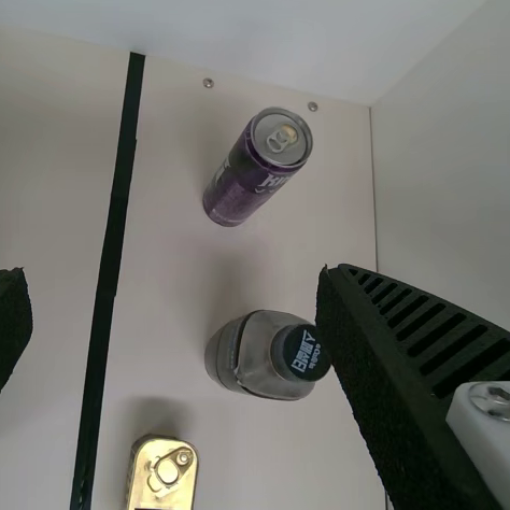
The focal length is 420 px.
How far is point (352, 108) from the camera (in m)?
0.563
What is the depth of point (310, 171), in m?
0.520
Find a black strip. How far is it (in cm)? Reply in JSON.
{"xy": [111, 256], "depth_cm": 43.4}
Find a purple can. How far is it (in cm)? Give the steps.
Position in the image: (271, 150)
Edges: (234, 147), (277, 189)
Size in the image = √((277 − 234)² + (189 − 147)²) = 60 px
True size ≈ 5.2 cm
Distance = focal length × true size / size in the image = 420 × 5.2 / 60 = 36.4 cm
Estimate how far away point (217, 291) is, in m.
0.453
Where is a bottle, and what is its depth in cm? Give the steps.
Position in the image: (266, 354)
Edges: (263, 397), (273, 311)
Size in the image = √((273 − 263)² + (397 − 311)²) = 87 px
True size ≈ 6.5 cm
Distance = focal length × true size / size in the image = 420 × 6.5 / 87 = 31.4 cm
